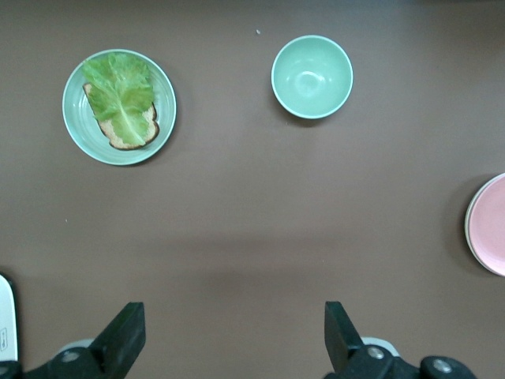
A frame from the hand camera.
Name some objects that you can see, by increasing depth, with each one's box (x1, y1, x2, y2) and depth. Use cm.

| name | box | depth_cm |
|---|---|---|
| green lettuce leaf | [83, 53, 154, 145] | 52.2 |
| green bowl | [271, 36, 354, 119] | 54.2 |
| bread slice | [83, 83, 159, 150] | 54.3 |
| green plate | [62, 49, 176, 165] | 54.6 |
| pink plate | [466, 174, 505, 276] | 55.4 |

